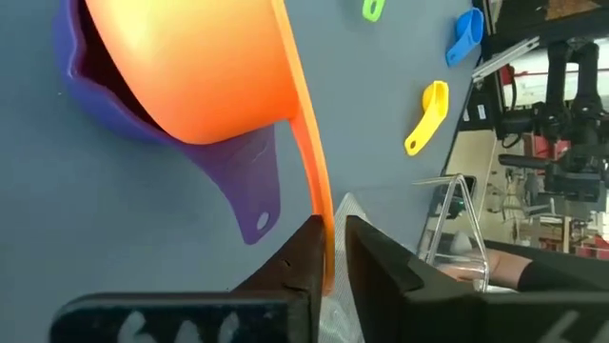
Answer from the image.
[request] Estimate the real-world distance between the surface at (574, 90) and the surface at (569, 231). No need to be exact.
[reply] approx. 310 cm
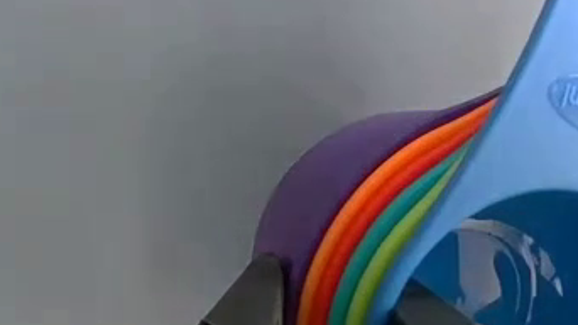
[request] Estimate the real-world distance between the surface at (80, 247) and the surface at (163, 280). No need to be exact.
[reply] approx. 2 cm
